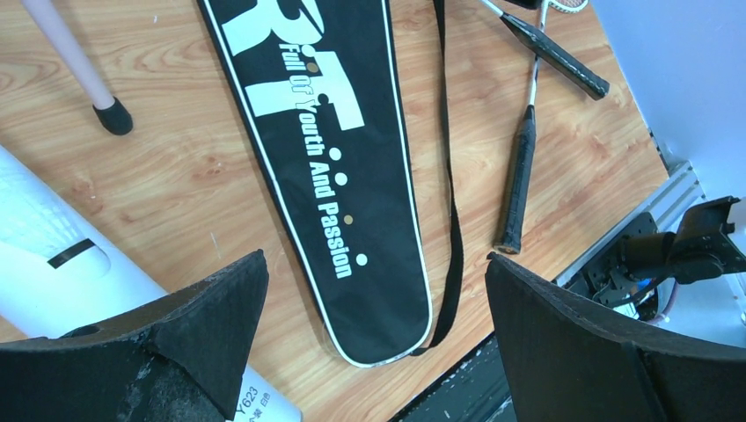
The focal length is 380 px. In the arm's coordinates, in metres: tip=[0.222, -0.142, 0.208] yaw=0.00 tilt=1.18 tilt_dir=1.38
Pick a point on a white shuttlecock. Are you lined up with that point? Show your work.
White shuttlecock: at (40, 230)
Spot straight below the gripper: (276, 286)
Offset right in the image ≈ -0.146 m
Offset up in the image ≈ 0.022 m
Image right, in the arm's axes = (cos(yaw), sin(yaw)) = (cos(0.00), sin(0.00)) = (1.000, 0.000)
Image up, in the arm's axes = (-sin(yaw), cos(yaw)) = (0.000, 1.000)
Move = offset right * image right + offset up * image up = -0.146 * (1.000, 0.000) + 0.022 * (0.000, 1.000) = (-0.146, 0.022) m
Goal = tip + move = (0.222, -0.142) + (-0.146, 0.022) = (0.076, -0.120) m
Length of the move = sqrt((-0.146)^2 + 0.022^2) = 0.148 m
Lined up (within 0.02 m)? 0.148 >= 0.02, so no
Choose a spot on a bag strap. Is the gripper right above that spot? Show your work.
Bag strap: at (451, 292)
Spot straight below the gripper: (276, 286)
Offset right in the image ≈ 0.180 m
Offset up in the image ≈ -0.001 m
Image right, in the arm's axes = (cos(yaw), sin(yaw)) = (cos(0.00), sin(0.00)) = (1.000, 0.000)
Image up, in the arm's axes = (-sin(yaw), cos(yaw)) = (0.000, 1.000)
Move = offset right * image right + offset up * image up = 0.180 * (1.000, 0.000) + (-0.001) * (0.000, 1.000) = (0.180, -0.001) m
Goal = tip + move = (0.222, -0.142) + (0.180, -0.001) = (0.402, -0.143) m
Length of the move = sqrt(0.180^2 + (-0.001)^2) = 0.180 m
Lined up (within 0.02 m)? 0.180 >= 0.02, so no
